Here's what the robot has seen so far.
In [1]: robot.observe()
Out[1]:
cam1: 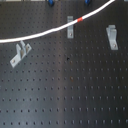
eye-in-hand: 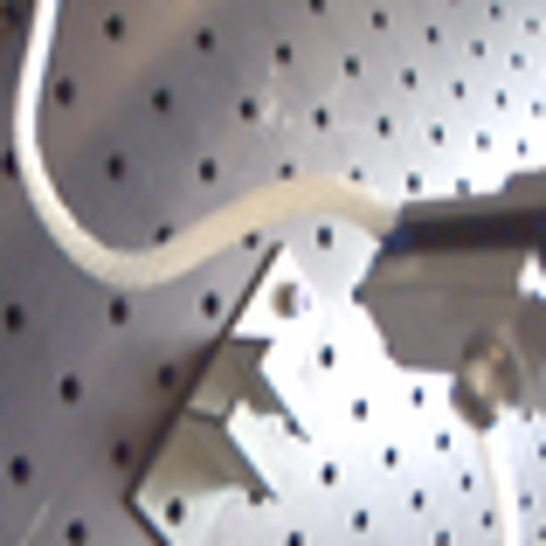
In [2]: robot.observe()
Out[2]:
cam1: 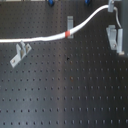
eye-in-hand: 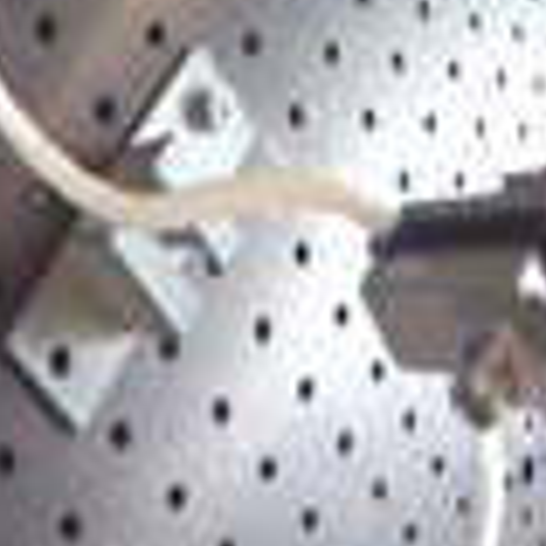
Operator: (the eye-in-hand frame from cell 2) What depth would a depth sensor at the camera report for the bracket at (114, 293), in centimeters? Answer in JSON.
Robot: {"estimate_cm": 19.0}
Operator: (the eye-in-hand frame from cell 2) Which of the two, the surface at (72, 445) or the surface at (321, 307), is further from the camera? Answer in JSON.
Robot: {"estimate": "surface at (321, 307)"}
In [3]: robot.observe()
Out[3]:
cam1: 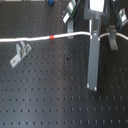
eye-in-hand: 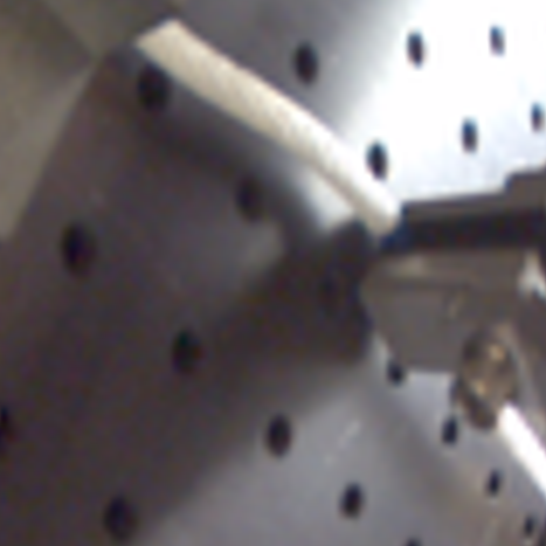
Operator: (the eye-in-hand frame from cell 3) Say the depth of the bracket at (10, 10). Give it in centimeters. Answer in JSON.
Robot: {"estimate_cm": 11.6}
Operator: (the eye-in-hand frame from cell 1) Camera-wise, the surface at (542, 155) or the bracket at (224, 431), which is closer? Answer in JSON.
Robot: {"estimate": "bracket at (224, 431)"}
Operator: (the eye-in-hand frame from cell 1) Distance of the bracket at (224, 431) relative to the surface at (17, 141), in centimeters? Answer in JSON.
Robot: {"estimate_cm": 9.1}
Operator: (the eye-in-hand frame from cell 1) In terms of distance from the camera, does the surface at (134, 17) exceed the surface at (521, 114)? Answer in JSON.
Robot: {"estimate": false}
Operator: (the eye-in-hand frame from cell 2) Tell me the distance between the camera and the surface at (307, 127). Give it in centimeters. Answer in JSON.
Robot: {"estimate_cm": 24.5}
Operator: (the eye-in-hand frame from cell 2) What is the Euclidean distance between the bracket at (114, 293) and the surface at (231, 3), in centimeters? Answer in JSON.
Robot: {"estimate_cm": 8.2}
